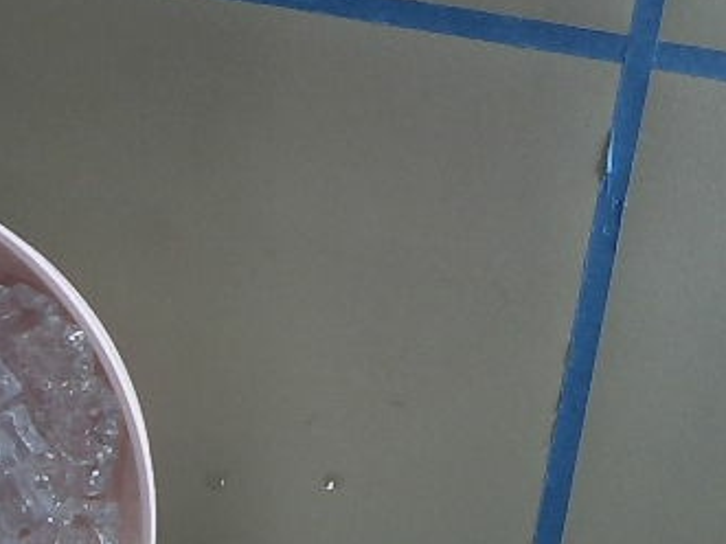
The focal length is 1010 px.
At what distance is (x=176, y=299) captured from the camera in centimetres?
36.8

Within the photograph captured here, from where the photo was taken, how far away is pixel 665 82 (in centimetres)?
36.8

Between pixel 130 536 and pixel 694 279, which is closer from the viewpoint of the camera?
pixel 130 536

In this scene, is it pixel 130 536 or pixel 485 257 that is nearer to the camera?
pixel 130 536

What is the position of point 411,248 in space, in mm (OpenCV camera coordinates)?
(17, -8, 369)

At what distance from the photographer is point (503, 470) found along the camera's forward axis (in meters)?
0.38

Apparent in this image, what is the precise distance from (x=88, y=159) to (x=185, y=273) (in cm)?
5.4

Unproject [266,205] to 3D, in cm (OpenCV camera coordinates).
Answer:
(-3.5, -2.4, 36.6)

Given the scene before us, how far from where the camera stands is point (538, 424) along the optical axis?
1.235 feet

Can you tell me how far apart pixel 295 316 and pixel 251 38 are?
0.10 metres

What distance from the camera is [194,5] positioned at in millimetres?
359

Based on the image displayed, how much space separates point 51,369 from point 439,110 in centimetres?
16.2

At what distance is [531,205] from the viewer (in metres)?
0.37

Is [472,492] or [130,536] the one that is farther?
[472,492]

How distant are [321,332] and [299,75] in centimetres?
9.3

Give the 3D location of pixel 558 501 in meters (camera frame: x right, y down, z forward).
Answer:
(0.072, 0.085, 0.379)

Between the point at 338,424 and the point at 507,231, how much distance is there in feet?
0.31

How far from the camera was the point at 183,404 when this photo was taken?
1.220 ft

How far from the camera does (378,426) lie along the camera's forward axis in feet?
1.23

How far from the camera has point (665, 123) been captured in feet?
1.21

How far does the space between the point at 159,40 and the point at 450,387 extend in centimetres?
16.4
